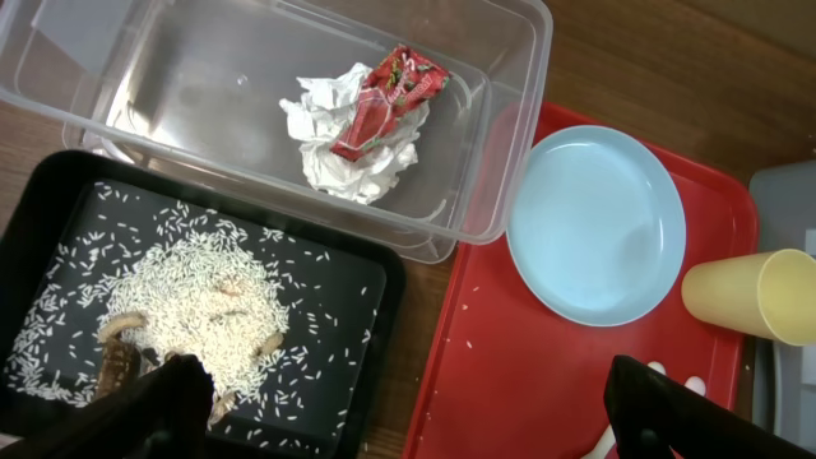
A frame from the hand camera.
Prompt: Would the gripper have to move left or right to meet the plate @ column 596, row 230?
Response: right

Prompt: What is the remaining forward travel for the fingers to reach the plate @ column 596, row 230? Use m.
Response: 0.284 m

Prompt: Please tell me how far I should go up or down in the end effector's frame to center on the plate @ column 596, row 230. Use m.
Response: down: 0.101 m

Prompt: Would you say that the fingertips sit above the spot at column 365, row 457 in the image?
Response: yes

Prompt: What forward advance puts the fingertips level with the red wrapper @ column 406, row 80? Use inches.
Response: 11.9 in

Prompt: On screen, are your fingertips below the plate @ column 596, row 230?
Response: yes

